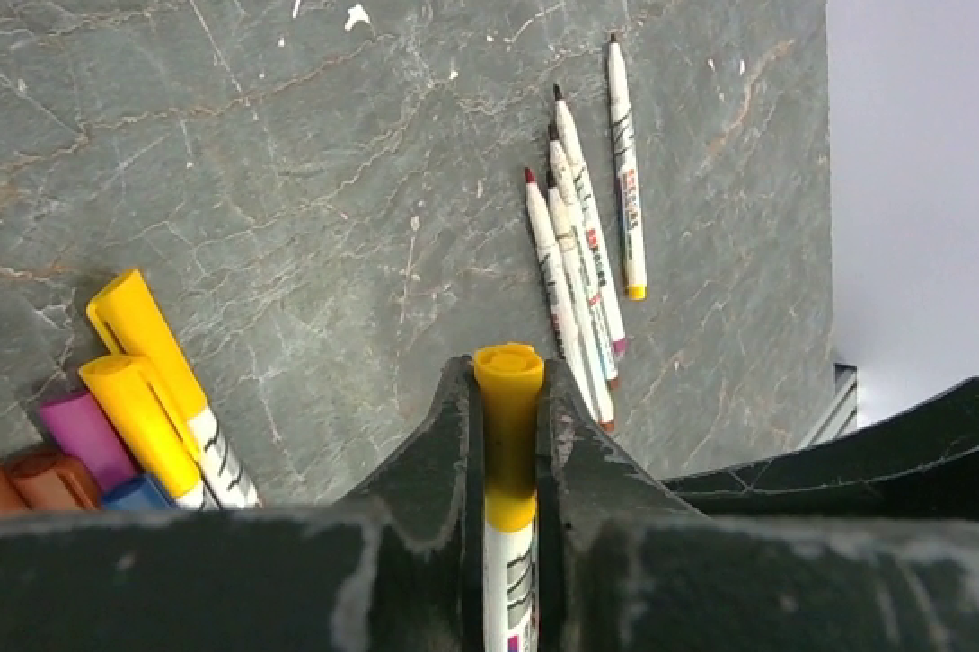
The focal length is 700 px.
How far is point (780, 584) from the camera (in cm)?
3.2
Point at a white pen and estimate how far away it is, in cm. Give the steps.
Pixel: (618, 92)
Endpoints: (613, 34), (638, 299)
Size in the image = sqrt((638 - 613)**2 + (299 - 34)**2) = 266 px
True size ~ 13.3 cm
Distance from the camera = focal length * true size / size in the image = 700 * 13.3 / 266 = 35.0 cm
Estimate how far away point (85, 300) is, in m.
0.174
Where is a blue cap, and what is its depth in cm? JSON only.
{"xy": [141, 494], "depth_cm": 16.8}
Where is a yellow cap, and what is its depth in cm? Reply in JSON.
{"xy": [507, 370], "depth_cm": 12.2}
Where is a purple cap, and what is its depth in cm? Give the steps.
Pixel: (76, 422)
Endpoints: (62, 399), (116, 484)
Size in the image = sqrt((116 - 62)**2 + (484 - 399)**2) = 101 px
True size ~ 2.5 cm
Distance from the camera = focal length * true size / size in the image = 700 * 2.5 / 101 = 17.3 cm
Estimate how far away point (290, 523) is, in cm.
3.4
